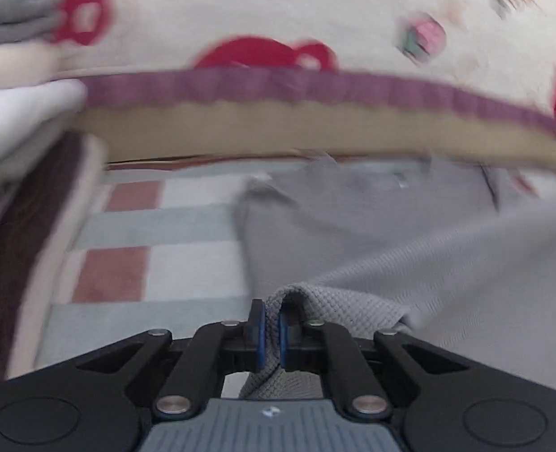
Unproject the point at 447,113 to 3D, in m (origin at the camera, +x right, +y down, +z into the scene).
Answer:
(0.278, -0.185, 0.475)

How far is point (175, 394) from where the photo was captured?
0.204 feet

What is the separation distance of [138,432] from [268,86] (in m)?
0.426

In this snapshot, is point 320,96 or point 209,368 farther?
point 320,96

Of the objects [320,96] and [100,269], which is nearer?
[100,269]

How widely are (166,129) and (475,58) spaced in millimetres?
493

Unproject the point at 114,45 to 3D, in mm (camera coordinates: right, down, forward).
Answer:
(-193, -218, 322)

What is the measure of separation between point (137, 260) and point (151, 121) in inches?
7.65

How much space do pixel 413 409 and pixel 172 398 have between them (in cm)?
5.0

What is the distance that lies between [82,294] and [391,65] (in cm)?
47.5

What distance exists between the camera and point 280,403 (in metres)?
0.061

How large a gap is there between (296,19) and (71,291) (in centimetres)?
39.9

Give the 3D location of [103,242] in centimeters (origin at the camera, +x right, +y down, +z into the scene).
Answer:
(-19.3, 1.7, 33.4)

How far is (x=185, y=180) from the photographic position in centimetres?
43.9

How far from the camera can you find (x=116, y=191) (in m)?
0.412

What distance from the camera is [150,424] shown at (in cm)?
5.5

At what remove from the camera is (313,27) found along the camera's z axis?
36.7cm

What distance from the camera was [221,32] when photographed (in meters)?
0.349

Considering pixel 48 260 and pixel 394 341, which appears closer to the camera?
pixel 394 341

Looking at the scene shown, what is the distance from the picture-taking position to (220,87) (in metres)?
0.400

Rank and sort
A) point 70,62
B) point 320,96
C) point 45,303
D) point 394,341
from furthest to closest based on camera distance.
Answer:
point 320,96
point 70,62
point 45,303
point 394,341

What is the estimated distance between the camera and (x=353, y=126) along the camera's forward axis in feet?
1.511

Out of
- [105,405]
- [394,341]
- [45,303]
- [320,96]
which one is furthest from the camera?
[320,96]
